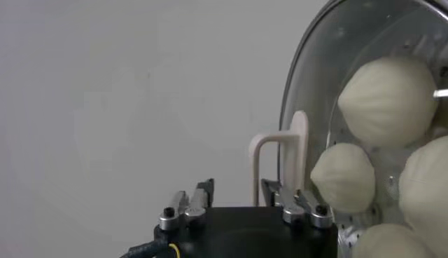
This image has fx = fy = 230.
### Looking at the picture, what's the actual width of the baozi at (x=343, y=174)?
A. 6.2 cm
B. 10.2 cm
A

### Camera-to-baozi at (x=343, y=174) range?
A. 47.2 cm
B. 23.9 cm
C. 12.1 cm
B

